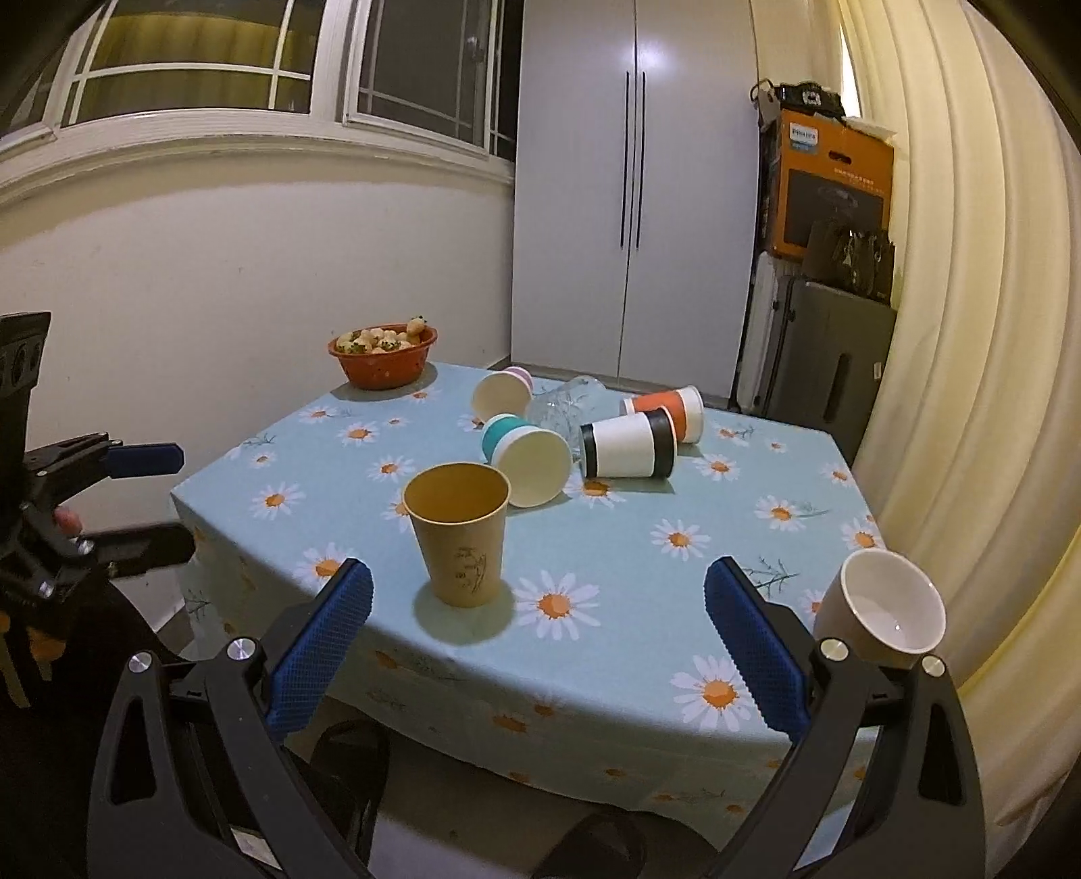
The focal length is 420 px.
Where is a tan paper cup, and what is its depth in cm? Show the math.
Location: (456, 505)
Edges: (456, 463), (456, 606)
Size in the image = 606 − 463 = 143 px
Actual size ≈ 10.1 cm
Distance = focal length × actual size ÷ size in the image = 420 × 10.1 ÷ 143 = 29.7 cm
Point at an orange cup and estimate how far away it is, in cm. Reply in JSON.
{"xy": [684, 404], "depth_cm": 46.3}
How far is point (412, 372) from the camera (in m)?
0.64
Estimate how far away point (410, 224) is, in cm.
107.1
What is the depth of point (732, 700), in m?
0.21
